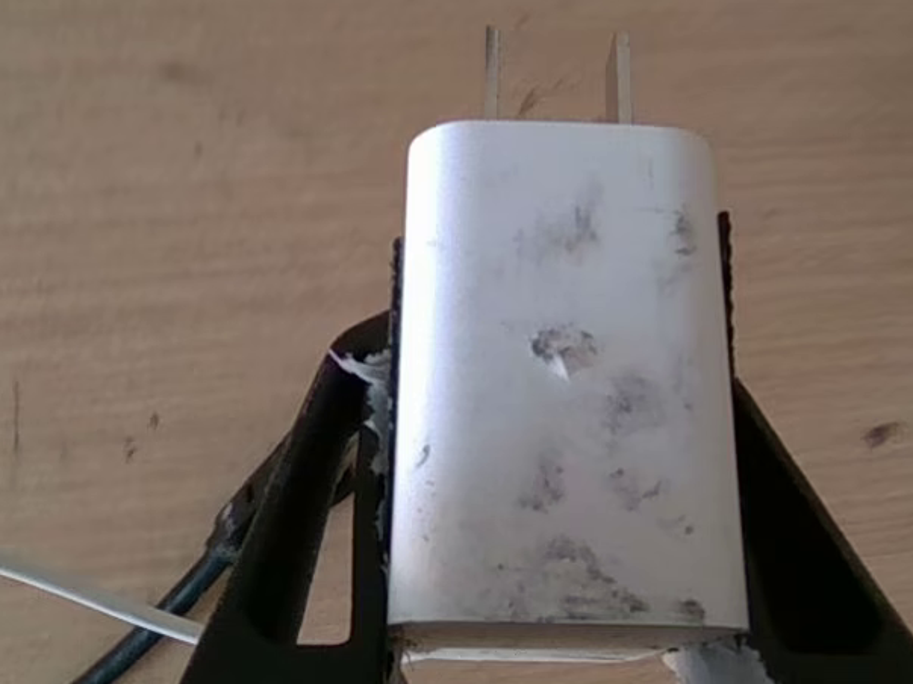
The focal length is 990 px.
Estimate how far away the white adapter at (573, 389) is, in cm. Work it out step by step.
Actual size ≈ 3.1 cm
Edge pixels: (398, 389), (730, 389)
Apparent size = 730 − 398 = 332 px
Depth = focal length × actual size ÷ apparent size = 990 × 3.1 ÷ 332 = 9.2 cm
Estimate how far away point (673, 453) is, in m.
0.089
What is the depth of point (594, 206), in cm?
9.7
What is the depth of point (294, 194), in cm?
22.4
